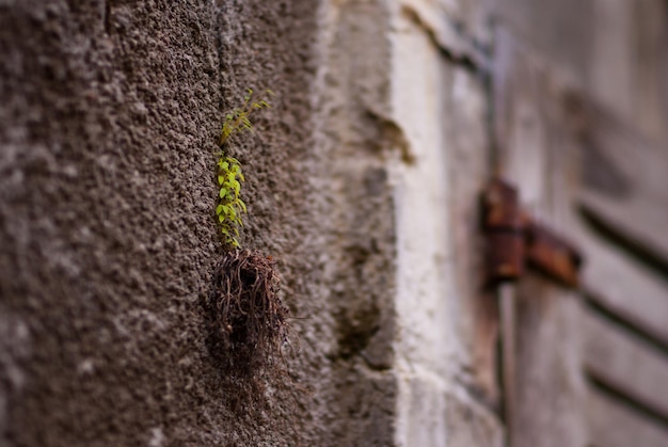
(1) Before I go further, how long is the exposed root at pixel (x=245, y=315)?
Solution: I make the exposed root at pixel (x=245, y=315) about 8.3 cm.
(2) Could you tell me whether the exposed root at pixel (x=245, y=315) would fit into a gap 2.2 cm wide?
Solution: no
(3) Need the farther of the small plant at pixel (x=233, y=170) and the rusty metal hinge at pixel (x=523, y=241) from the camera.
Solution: The more distant is the rusty metal hinge.
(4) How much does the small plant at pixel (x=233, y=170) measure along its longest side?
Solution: My estimate is 10.4 cm.
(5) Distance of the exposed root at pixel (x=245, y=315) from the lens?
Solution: Roughly 83.8 cm.
